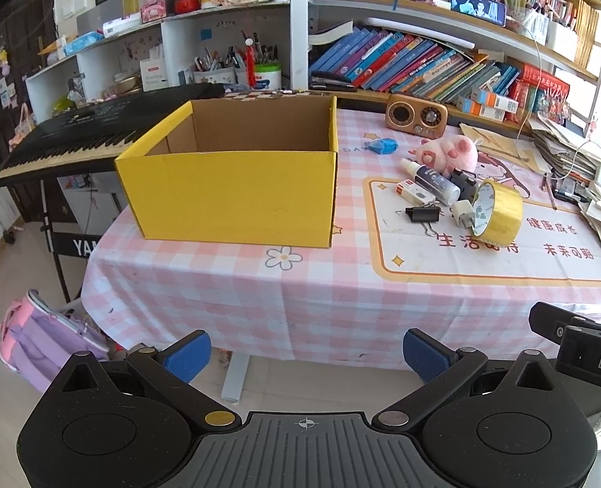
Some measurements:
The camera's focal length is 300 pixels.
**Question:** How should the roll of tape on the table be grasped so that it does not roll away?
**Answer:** Grip the roll firmly across its rim and lift it straight up, without pushing it sideways.

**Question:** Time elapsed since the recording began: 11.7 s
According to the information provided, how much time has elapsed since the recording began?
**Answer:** 11.7 s

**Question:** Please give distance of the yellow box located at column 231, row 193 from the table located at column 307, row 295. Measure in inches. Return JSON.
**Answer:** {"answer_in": 5.2}

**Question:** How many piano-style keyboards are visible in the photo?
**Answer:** One keyboard

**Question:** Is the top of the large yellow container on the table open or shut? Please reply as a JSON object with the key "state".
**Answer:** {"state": "open"}

